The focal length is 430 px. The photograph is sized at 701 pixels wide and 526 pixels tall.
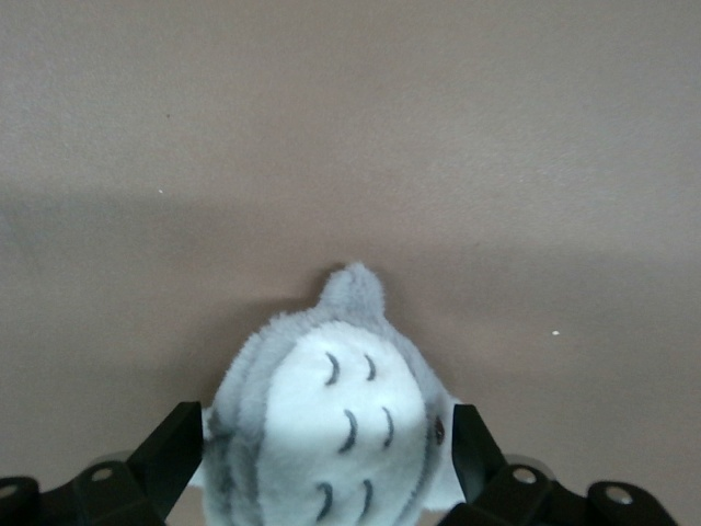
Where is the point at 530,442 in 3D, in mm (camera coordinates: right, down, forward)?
(83, 81, 197)

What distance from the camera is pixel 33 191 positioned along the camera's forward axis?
156mm

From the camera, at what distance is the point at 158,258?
6.48 inches

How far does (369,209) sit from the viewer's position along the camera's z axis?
17.2cm

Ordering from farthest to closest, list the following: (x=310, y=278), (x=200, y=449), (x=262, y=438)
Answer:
1. (x=310, y=278)
2. (x=200, y=449)
3. (x=262, y=438)

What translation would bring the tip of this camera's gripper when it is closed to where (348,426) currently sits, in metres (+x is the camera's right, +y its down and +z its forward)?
(0.009, -0.013, -0.033)

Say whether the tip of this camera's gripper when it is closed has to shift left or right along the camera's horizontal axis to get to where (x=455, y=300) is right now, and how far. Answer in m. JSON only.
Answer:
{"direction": "right", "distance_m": 0.054}

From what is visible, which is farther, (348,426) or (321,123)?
(321,123)

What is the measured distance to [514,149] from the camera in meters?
0.17

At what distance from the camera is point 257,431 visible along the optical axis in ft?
0.42

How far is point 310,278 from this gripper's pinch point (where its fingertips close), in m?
0.06

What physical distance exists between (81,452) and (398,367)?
0.14 metres

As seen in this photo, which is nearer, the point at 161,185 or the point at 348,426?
the point at 348,426

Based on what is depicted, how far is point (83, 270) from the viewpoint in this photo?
16.2 centimetres

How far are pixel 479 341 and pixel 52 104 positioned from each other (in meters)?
0.19

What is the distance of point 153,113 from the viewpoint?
156mm

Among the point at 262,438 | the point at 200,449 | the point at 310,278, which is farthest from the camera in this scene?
the point at 310,278

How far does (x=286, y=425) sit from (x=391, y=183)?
99 mm

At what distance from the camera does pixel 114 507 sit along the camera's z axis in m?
0.09

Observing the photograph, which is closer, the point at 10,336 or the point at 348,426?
the point at 348,426

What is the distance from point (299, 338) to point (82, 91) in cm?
12.0

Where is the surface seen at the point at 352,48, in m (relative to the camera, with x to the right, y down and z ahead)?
(-0.001, -0.084, 0.162)

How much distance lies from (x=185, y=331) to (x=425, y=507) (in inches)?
4.39

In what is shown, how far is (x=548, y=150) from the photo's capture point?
177 millimetres

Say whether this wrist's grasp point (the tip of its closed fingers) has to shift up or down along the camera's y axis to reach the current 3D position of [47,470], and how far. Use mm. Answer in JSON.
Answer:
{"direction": "down", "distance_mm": 21}

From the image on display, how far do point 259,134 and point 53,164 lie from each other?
7.6 centimetres

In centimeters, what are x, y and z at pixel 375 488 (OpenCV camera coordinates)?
(0.7, 7.0, 13.4)
